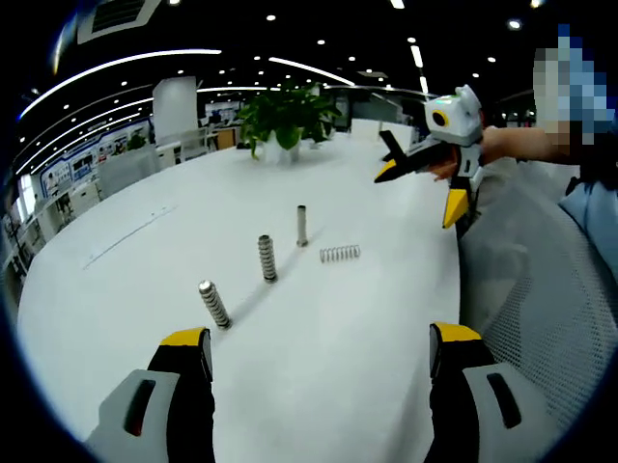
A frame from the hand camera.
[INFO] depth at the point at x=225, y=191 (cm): 48.0
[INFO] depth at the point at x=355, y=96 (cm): 495.3
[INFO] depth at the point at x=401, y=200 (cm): 44.1
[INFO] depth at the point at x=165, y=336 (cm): 15.4
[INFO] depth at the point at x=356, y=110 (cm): 506.5
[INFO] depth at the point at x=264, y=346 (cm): 16.4
